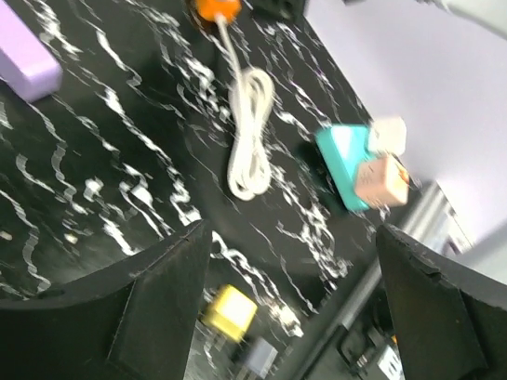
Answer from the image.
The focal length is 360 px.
### what sideways move puts the gripper in line with the purple power strip at (30, 69)? Tell me briefly.
Just about 0.236 meters left.

### Give the distance from the end effector fingertips to the yellow plug at (230, 314). Tell me briefly.
Close to 0.276 meters.

### Moving forward 0.3 meters along where it's aimed, does the hand stay short of the purple power strip at (30, 69)?
No

